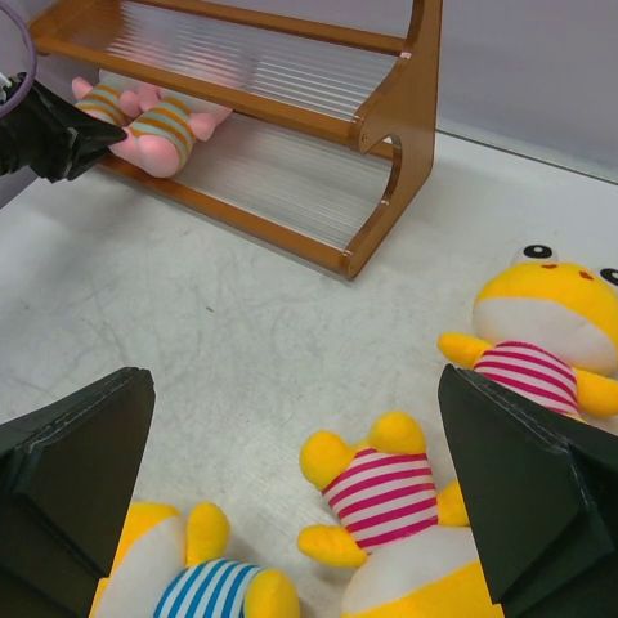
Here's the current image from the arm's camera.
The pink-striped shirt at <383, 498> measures 0.08 meters across.
